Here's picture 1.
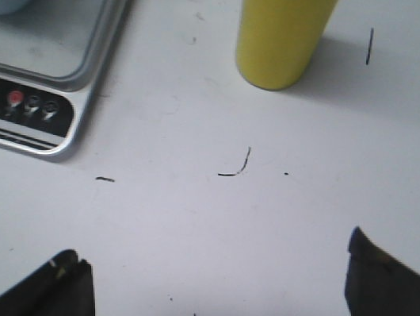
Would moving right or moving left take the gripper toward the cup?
Right.
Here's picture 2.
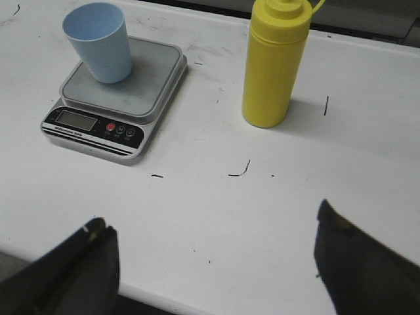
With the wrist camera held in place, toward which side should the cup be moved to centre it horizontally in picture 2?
Right.
